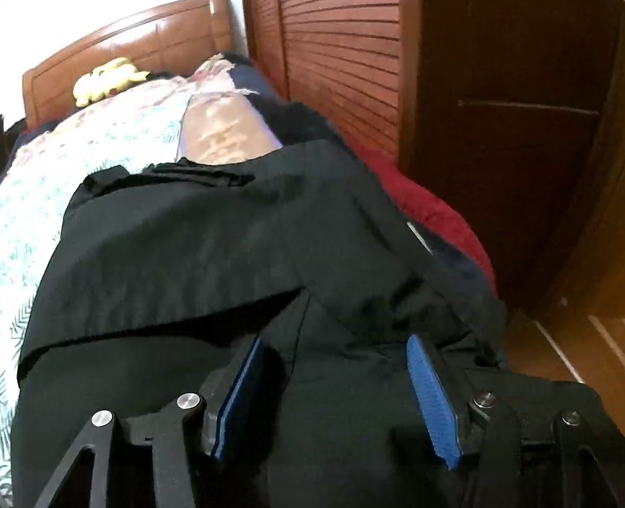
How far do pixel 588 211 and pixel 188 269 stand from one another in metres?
0.808

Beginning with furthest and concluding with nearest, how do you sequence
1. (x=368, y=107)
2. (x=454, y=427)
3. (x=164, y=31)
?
(x=164, y=31)
(x=368, y=107)
(x=454, y=427)

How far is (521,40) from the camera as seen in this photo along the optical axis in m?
0.260

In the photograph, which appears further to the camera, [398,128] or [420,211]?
[398,128]

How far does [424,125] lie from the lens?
1.063 feet

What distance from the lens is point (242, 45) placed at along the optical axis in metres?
1.567

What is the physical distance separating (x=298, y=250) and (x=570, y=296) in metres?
0.866

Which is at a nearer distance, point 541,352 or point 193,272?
point 193,272

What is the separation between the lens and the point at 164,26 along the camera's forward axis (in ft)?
4.306

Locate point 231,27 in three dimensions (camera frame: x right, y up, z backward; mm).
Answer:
(-519, 1371, -1465)

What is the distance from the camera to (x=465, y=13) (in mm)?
231

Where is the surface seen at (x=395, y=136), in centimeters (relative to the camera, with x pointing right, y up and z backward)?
(11.4, 16.6, -40.1)

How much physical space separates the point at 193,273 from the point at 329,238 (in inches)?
2.69

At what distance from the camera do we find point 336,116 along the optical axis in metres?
0.580

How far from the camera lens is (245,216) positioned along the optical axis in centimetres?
16.9

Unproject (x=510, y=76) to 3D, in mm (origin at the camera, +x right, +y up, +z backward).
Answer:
(254, 239, -297)

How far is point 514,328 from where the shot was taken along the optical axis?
839 mm

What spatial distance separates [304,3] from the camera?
528mm

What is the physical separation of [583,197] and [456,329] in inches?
27.59

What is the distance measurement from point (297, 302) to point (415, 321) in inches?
2.05

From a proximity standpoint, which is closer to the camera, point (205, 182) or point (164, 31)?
point (205, 182)

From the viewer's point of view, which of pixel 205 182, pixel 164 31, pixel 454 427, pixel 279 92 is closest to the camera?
pixel 454 427

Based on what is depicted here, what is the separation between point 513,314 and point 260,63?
147.8 centimetres
